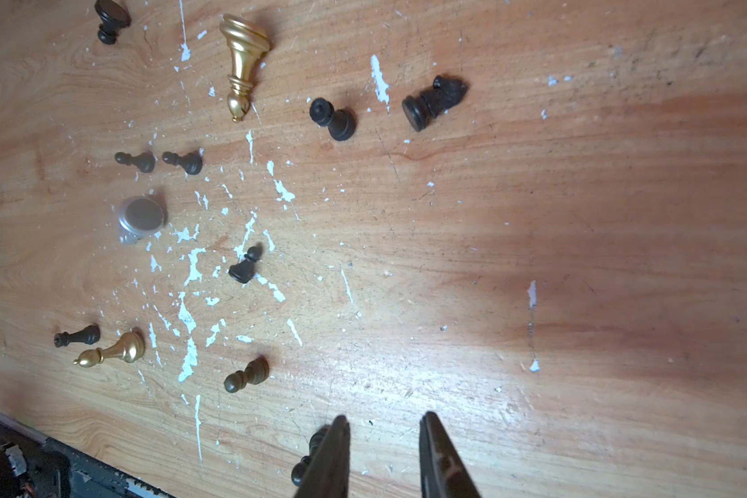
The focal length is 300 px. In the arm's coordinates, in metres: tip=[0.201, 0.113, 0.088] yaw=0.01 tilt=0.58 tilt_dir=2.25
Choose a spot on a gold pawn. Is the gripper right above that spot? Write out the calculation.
Gold pawn: pixel (127, 350)
Where the gripper would land: (441, 355)
Offset right in the picture ≈ -0.270 m
Offset up in the picture ≈ -0.026 m
Picture right, in the arm's axes = (cos(yaw), sin(yaw)) = (cos(0.01), sin(0.01)) = (1.000, 0.010)
Picture up, in the arm's axes = (-sin(yaw), cos(yaw)) = (-0.010, 1.000)
Move = offset right × picture right + offset up × picture up = -0.270 × (1.000, 0.010) + (-0.026) × (-0.010, 1.000) = (-0.270, -0.029) m
Goal = tip + move = (0.201, 0.113) + (-0.270, -0.029) = (-0.069, 0.084) m
Distance to move = √((-0.270)² + (-0.029)²) = 0.272 m
Lined up (within 0.02 m)? 0.272 ≥ 0.02, so no
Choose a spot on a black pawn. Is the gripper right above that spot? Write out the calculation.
Black pawn: pixel (341, 125)
Where the gripper would land: (441, 355)
Offset right in the picture ≈ -0.057 m
Offset up in the picture ≈ 0.123 m
Picture right, in the arm's axes = (cos(yaw), sin(yaw)) = (cos(0.01), sin(0.01)) = (1.000, 0.010)
Picture up, in the arm's axes = (-sin(yaw), cos(yaw)) = (-0.010, 1.000)
Move = offset right × picture right + offset up × picture up = -0.057 × (1.000, 0.010) + 0.123 × (-0.010, 1.000) = (-0.058, 0.122) m
Goal = tip + move = (0.201, 0.113) + (-0.058, 0.122) = (0.143, 0.235) m
Distance to move = √((-0.058)² + 0.122²) = 0.135 m
Lined up (within 0.02 m)? 0.135 ≥ 0.02, so no
